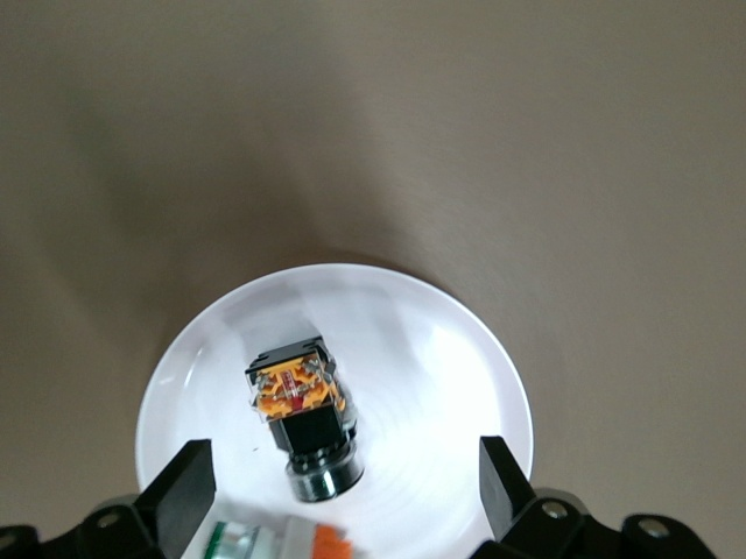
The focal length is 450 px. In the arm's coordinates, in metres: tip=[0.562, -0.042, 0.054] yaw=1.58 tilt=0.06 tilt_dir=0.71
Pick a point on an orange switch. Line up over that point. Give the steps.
Orange switch: at (302, 414)
Going straight down, the gripper lands at: (347, 389)
Error right in the picture ≈ -0.020 m
Error up in the picture ≈ -0.003 m
Picture right, in the arm's axes = (cos(yaw), sin(yaw)) = (cos(1.58), sin(1.58)) = (-0.009, 1.000)
Picture up, in the arm's axes = (-sin(yaw), cos(yaw)) = (-1.000, -0.009)
Move = error right * picture right + error up * picture up = -0.020 * (-0.009, 1.000) + (-0.003) * (-1.000, -0.009) = (0.003, -0.020) m
Target = tip + move = (0.562, -0.042) + (0.003, -0.020) = (0.565, -0.062) m
Length of the move = sqrt(0.003^2 + (-0.020)^2) = 0.02022 m
Lined up already (within 0.02 m)? 0.02022 >= 0.02, so no
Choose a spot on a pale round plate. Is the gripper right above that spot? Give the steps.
Pale round plate: at (443, 349)
Going straight down, the gripper lands at: (347, 389)
Error right in the picture ≈ 0.046 m
Error up in the picture ≈ 0.017 m
Picture right, in the arm's axes = (cos(yaw), sin(yaw)) = (cos(1.58), sin(1.58)) = (-0.009, 1.000)
Picture up, in the arm's axes = (-sin(yaw), cos(yaw)) = (-1.000, -0.009)
Move = error right * picture right + error up * picture up = 0.046 * (-0.009, 1.000) + 0.017 * (-1.000, -0.009) = (-0.017, 0.046) m
Target = tip + move = (0.562, -0.042) + (-0.017, 0.046) = (0.545, 0.004) m
Length of the move = sqrt((-0.017)^2 + 0.046^2) = 0.049 m
Lined up (within 0.02 m)? 0.049 >= 0.02, so no
